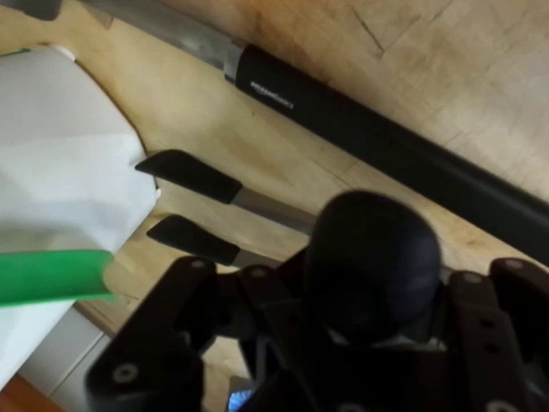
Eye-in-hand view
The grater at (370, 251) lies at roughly eleven centimetres from the camera.
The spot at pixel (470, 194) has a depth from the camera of twenty-one centimetres.
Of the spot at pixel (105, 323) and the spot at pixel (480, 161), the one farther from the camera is the spot at pixel (105, 323).
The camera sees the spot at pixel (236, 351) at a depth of twelve centimetres.
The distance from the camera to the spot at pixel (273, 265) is thirty-two centimetres.
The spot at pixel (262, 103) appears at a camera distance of twenty-five centimetres.
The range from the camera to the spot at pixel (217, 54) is twenty-three centimetres.
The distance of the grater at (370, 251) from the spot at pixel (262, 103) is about sixteen centimetres.
